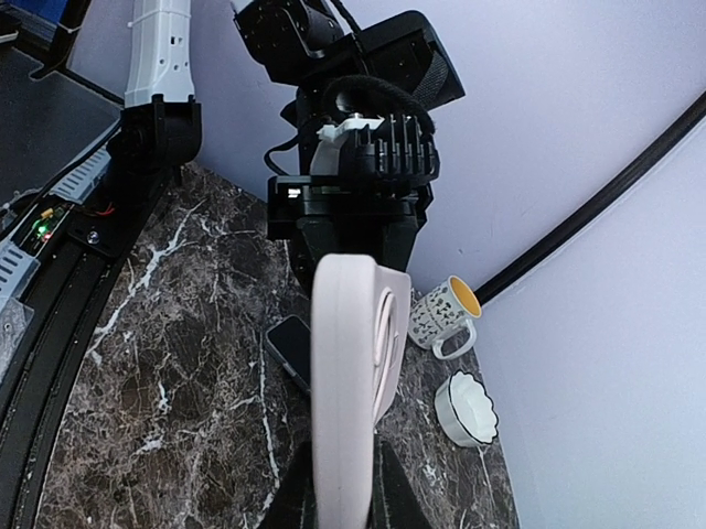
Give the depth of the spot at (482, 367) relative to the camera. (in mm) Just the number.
810
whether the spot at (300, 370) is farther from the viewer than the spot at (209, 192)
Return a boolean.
false
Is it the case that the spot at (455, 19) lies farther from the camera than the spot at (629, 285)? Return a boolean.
false
